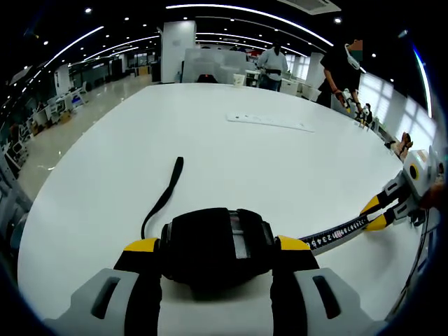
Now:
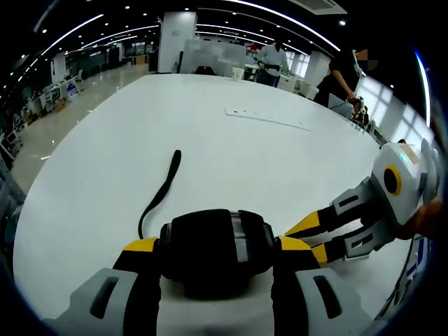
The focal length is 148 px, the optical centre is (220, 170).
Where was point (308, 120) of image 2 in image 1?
[310, 121]
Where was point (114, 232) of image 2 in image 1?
[118, 236]
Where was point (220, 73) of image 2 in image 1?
[222, 80]
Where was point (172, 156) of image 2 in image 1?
[174, 163]
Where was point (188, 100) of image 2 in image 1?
[190, 108]
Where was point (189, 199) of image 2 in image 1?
[191, 203]
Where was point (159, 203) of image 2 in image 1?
[161, 208]
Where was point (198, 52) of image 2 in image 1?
[199, 60]
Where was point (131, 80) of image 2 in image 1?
[135, 90]
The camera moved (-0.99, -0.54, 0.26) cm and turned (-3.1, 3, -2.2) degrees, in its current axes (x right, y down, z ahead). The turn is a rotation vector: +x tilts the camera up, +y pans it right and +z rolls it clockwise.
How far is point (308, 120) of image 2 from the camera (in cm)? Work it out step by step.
Match in image 1: (310, 121)
Lens distortion: too large to triangulate
Estimated depth: about 51.4 cm
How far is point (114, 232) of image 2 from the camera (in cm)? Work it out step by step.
Match in image 1: (118, 236)
Lens distortion: too large to triangulate
Estimated depth: about 13.3 cm
